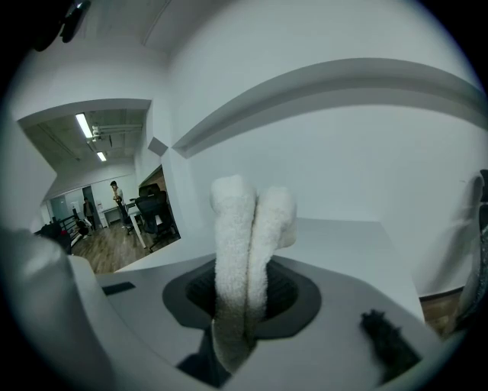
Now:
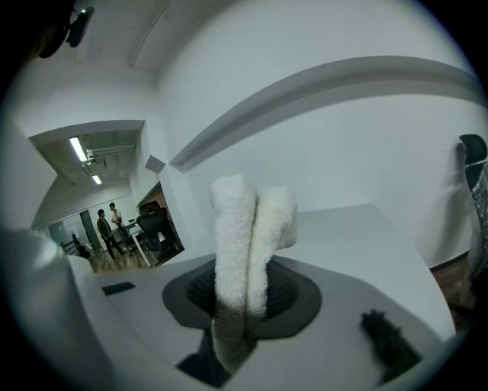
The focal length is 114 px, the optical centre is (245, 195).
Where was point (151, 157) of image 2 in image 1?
[154, 139]
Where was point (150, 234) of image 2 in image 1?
[148, 216]
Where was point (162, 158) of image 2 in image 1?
[165, 141]
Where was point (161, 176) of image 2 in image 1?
[163, 159]
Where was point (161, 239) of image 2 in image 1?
[158, 222]
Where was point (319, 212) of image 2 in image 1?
[322, 222]
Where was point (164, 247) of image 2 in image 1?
[160, 230]
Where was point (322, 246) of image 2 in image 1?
[318, 263]
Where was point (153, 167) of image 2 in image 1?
[156, 149]
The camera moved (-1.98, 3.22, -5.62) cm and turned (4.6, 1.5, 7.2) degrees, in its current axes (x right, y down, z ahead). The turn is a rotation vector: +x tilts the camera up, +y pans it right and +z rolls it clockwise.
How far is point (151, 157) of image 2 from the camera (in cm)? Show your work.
Match in image 1: (154, 139)
Lens distortion: too large to triangulate
Estimated depth ≈ 105.4 cm
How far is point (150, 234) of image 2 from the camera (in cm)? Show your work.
Match in image 1: (148, 216)
Lens distortion: too large to triangulate
Estimated depth ≈ 151.3 cm
